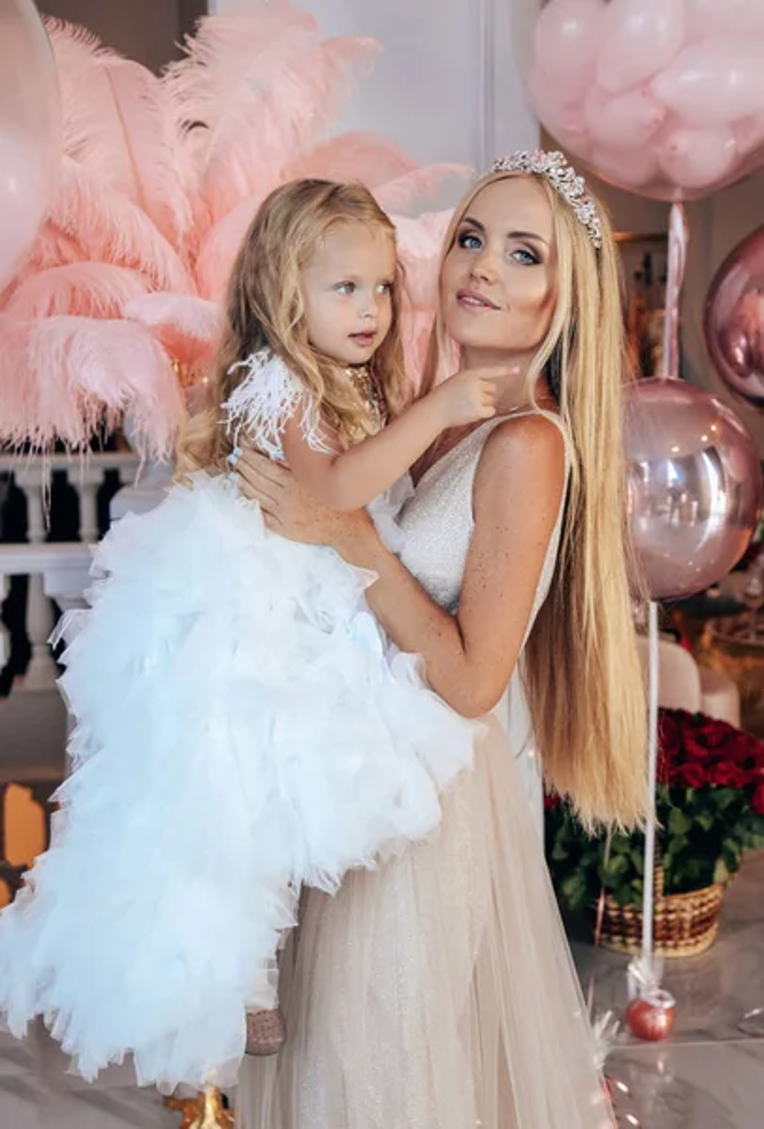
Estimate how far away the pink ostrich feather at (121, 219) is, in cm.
224.8
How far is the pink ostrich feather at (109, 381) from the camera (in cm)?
204.7
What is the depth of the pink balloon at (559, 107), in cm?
247.3
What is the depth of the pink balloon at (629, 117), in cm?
242.0
